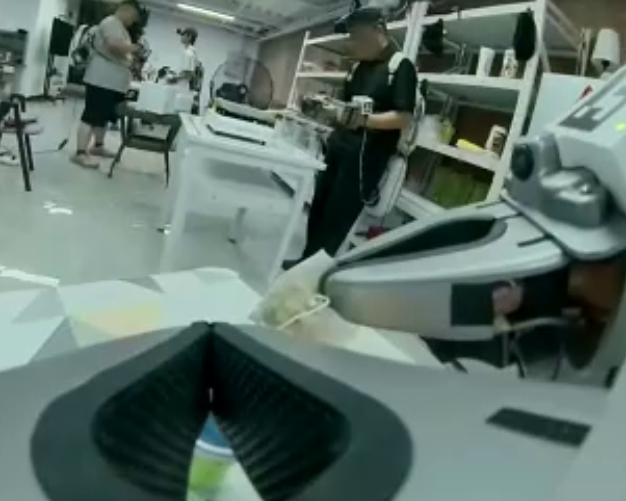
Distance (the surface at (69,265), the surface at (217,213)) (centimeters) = 136.7
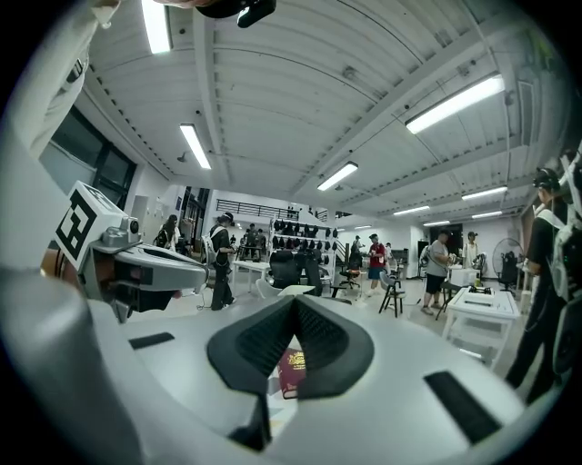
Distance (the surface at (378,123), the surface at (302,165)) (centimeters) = 173.7
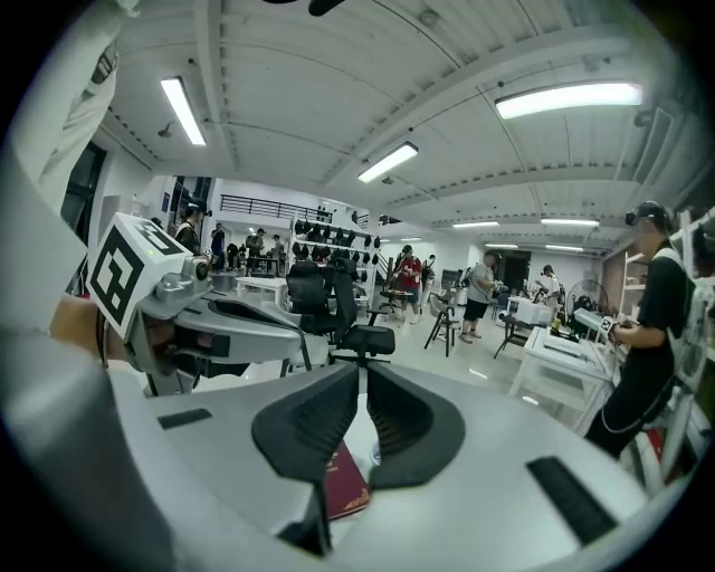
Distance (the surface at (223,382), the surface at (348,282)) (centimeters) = 156.2
